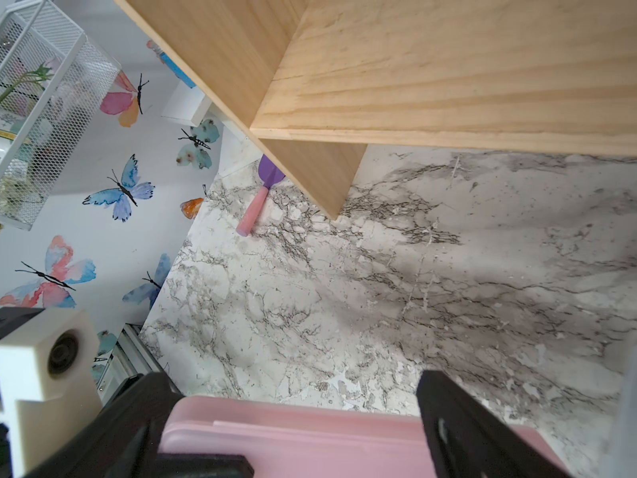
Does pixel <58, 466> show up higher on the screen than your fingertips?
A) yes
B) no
B
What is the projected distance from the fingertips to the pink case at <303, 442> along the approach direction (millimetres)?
8 mm
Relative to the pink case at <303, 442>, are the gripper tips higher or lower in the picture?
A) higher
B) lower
A
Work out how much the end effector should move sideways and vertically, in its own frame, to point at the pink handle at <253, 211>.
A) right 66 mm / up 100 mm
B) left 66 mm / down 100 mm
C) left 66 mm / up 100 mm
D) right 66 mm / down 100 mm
B
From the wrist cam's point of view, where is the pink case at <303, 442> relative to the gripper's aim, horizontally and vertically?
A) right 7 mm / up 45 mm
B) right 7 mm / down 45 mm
B
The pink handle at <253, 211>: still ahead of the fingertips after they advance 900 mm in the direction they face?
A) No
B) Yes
A
